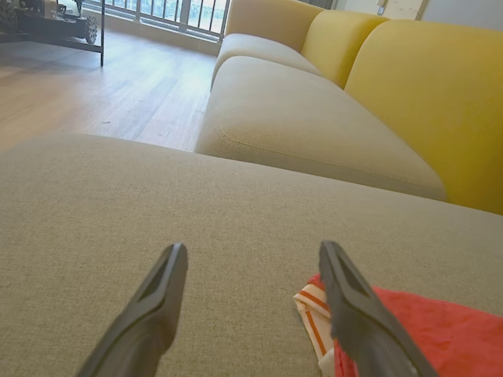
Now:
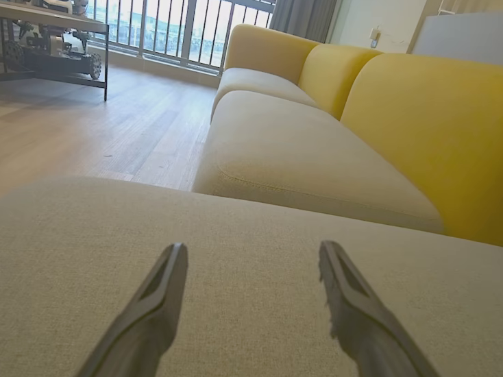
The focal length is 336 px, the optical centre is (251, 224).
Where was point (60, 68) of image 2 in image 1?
[55, 31]
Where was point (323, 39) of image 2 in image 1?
[328, 5]
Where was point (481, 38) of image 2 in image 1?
[493, 5]
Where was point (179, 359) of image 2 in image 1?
[188, 306]
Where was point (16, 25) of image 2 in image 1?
out of view
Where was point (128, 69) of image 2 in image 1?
[125, 34]
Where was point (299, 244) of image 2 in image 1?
[305, 203]
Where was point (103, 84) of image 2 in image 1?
[99, 49]
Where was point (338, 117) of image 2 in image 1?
[342, 86]
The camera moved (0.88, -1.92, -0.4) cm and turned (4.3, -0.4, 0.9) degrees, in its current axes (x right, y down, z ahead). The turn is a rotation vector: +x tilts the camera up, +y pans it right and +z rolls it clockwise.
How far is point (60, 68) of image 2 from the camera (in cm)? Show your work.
Match in image 1: (55, 31)
Lens distortion: too large to triangulate
Depth by eye: about 245.2 cm
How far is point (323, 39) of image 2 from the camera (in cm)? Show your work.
Match in image 1: (328, 5)
Lens distortion: small
Without the rotation = (328, 5) rotated by (-4.3, 0.4, -0.9) degrees = (324, 38)
Parallax in x = 324 - 323 = 1 px, too small to triangulate
Depth by eye: about 348.3 cm
